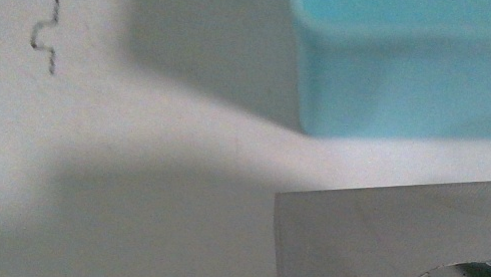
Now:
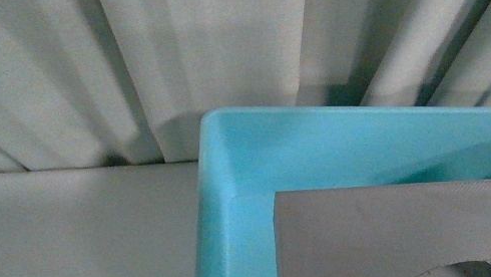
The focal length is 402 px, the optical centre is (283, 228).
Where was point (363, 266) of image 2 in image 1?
moved
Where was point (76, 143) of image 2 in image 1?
out of view
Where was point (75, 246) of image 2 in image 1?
out of view
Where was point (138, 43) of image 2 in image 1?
out of view
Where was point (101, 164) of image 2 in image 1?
out of view
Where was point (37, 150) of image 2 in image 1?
out of view
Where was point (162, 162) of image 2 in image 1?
out of view
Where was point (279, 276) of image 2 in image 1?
moved
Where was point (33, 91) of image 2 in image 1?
out of view
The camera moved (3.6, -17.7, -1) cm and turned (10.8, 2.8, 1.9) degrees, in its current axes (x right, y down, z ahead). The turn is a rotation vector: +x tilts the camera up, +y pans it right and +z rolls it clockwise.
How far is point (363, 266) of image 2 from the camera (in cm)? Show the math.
Match in image 1: it moved, so can't triangulate
Depth ~ 9.0 cm
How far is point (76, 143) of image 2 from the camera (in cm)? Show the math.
Match in image 1: out of view, so can't triangulate
Depth ~ 31.5 cm
